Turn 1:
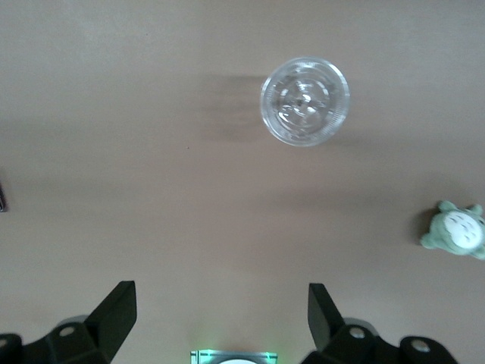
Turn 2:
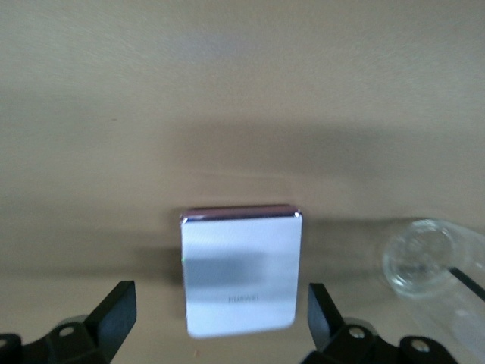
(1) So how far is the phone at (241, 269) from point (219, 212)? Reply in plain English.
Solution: A straight line from the phone at (241, 269) to point (219, 212) would be 4.1cm long.
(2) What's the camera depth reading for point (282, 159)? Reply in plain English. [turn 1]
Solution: From the lens, point (282, 159) is about 50.1cm away.
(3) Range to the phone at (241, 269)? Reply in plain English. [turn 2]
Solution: The phone at (241, 269) has a depth from the camera of 19.2cm.
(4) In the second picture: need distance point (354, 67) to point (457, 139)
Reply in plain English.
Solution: A straight line from point (354, 67) to point (457, 139) would be 8.7cm long.
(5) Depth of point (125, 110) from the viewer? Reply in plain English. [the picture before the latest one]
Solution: The z-distance from the camera to point (125, 110) is 46.9cm.
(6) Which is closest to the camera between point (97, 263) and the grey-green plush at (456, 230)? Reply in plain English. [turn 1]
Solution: Measured from the camera, the closer of point (97, 263) and the grey-green plush at (456, 230) is the grey-green plush at (456, 230).
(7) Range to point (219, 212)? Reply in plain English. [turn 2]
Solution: Measured from the camera, point (219, 212) is 18.9cm away.
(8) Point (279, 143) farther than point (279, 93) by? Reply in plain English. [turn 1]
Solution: From the viewpoint, point (279, 143) is farther than point (279, 93) by approximately 16.2cm.
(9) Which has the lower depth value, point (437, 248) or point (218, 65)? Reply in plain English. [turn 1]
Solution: Out of point (437, 248) and point (218, 65), closest to the camera is point (218, 65).
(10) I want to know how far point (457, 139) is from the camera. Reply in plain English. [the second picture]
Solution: The estimated depth of point (457, 139) from the camera is 19.3cm.
